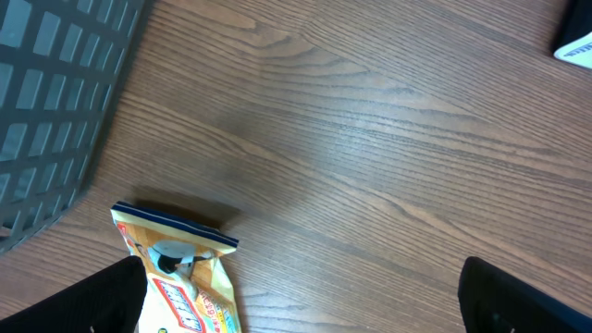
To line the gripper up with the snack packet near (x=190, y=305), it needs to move 11 centimeters to the left.
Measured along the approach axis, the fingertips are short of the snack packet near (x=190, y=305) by 15 centimeters.
